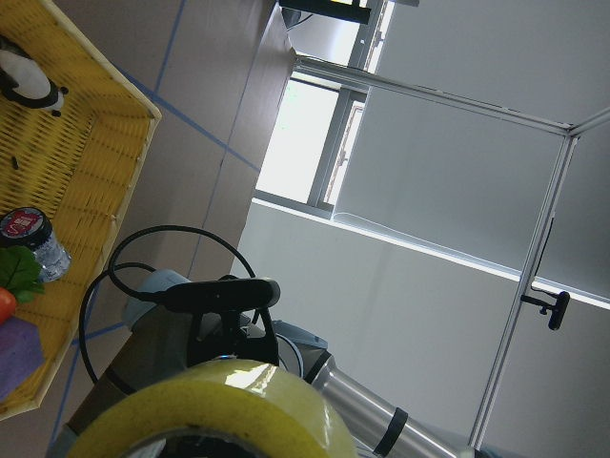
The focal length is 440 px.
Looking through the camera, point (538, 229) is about 137 cm away.
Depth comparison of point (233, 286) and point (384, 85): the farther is point (384, 85).
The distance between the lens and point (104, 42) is 54 cm.
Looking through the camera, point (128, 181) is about 57 cm away.
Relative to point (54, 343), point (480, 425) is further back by 89 cm.
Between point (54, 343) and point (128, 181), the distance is 22 cm.
